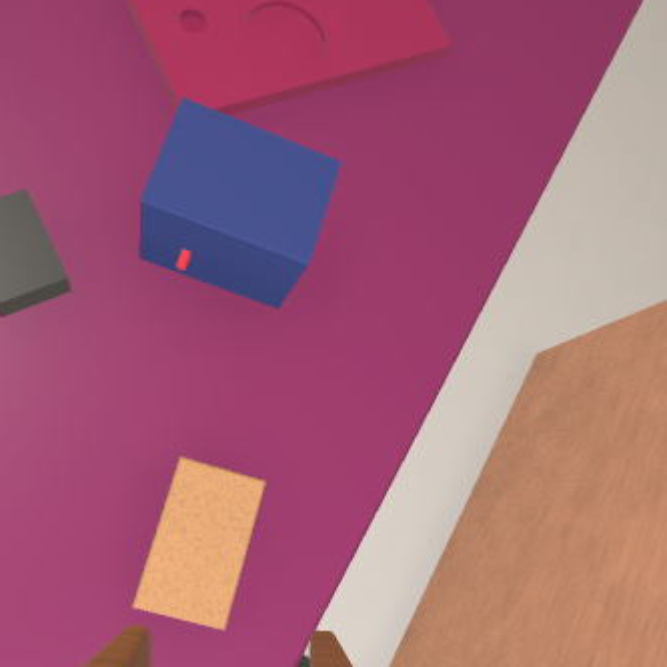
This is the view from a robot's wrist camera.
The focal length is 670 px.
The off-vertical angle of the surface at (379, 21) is 90°.
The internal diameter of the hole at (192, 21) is 1.2 centimetres.
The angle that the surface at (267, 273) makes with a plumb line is 0°.
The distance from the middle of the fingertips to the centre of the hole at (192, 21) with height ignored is 24.0 centimetres.
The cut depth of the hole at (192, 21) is 0.4 centimetres.
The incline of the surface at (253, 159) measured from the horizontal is 0°.
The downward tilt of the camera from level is 68°.
